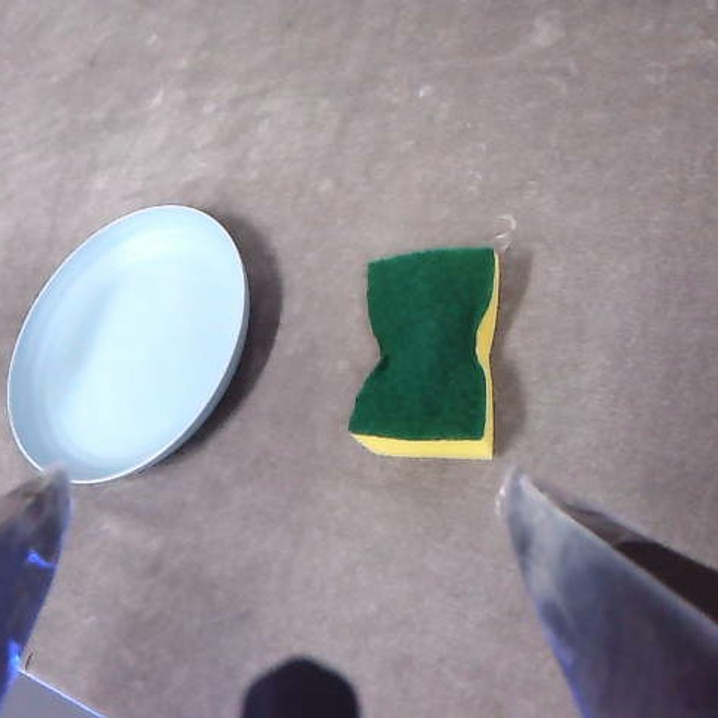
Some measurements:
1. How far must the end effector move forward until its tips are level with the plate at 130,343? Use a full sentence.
Along the tool axis, the plate at 130,343 sits beyond the tool tip by 328 mm.
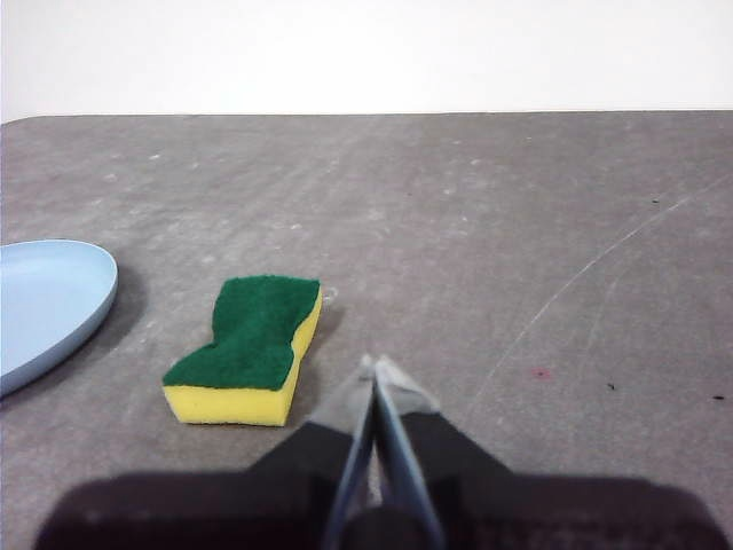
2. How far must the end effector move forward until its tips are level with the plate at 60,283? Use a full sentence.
Along the tool axis, the plate at 60,283 sits beyond the tool tip by 272 mm.
